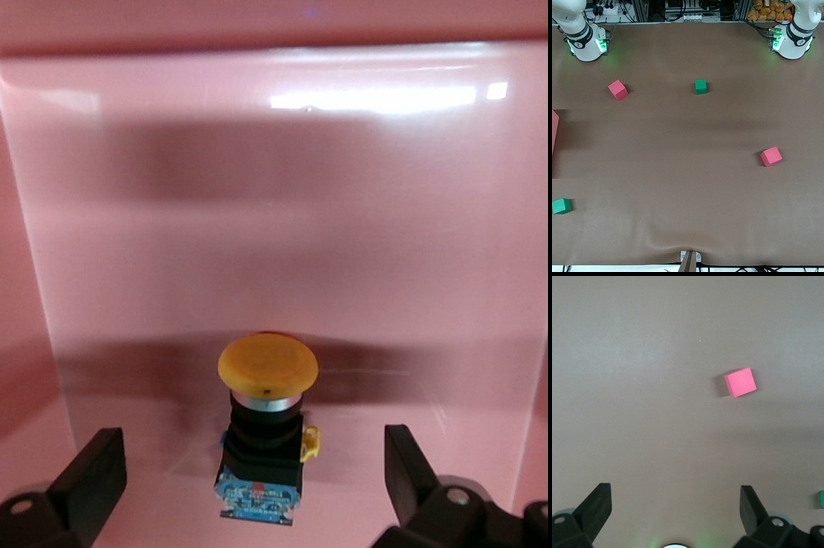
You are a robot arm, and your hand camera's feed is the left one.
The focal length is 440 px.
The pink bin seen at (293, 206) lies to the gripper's right.
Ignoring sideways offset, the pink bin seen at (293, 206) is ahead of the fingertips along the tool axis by 0.016 m.
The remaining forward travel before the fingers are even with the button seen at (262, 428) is 0.012 m.
